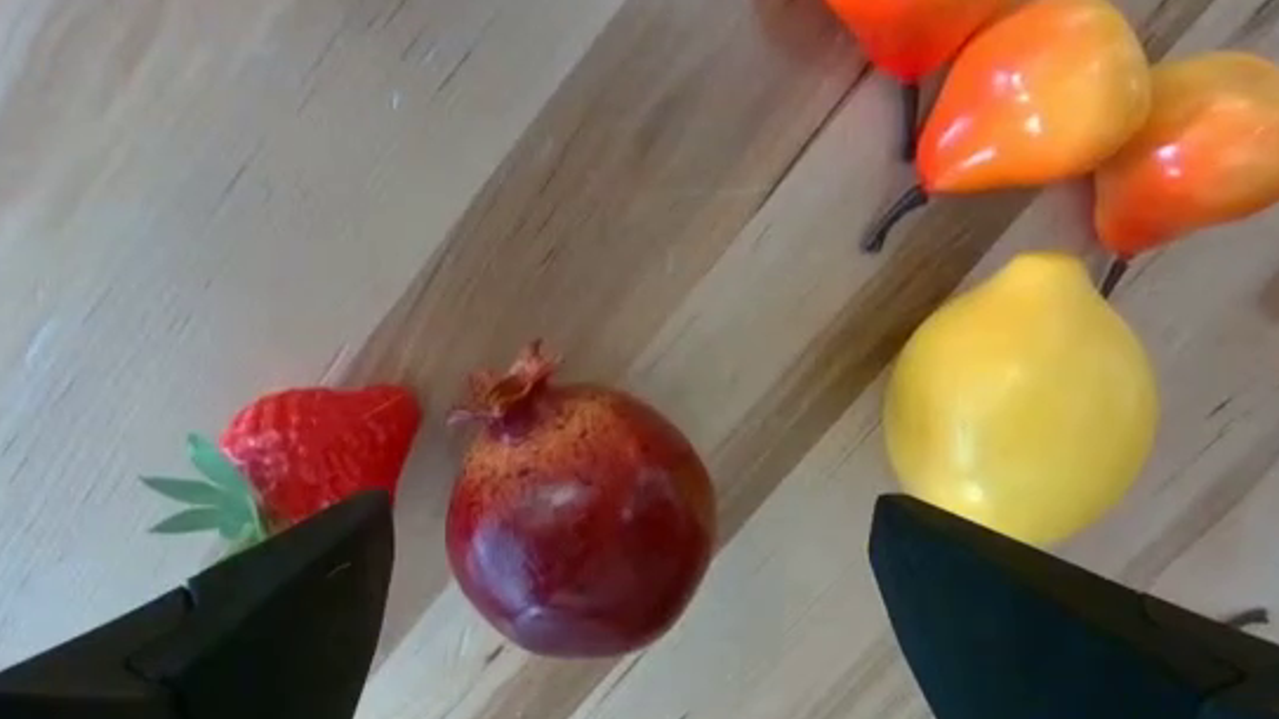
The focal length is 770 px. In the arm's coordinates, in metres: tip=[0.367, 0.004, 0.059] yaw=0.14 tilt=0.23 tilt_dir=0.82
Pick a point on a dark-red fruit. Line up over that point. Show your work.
Dark-red fruit: pixel (578, 517)
Where the gripper would land: (619, 519)
Gap right in the picture: about -0.007 m
Gap up in the picture: about 0.001 m
Picture right, in the arm's axes = (cos(yaw), sin(yaw)) = (cos(0.14), sin(0.14)) = (0.990, 0.140)
Picture up, in the arm's axes = (-sin(yaw), cos(yaw)) = (-0.140, 0.990)
Move = gap right * picture right + gap up * picture up = -0.007 * (0.990, 0.140) + 0.001 * (-0.140, 0.990) = (-0.007, 0.000) m
Target = tip + move = (0.367, 0.004) + (-0.007, 0.000) = (0.360, 0.004) m
Distance to move = sqrt((-0.007)^2 + 0.000^2) = 0.007 m
Lined up before the move (within 0.02 m)? 0.007 < 0.02, so yes
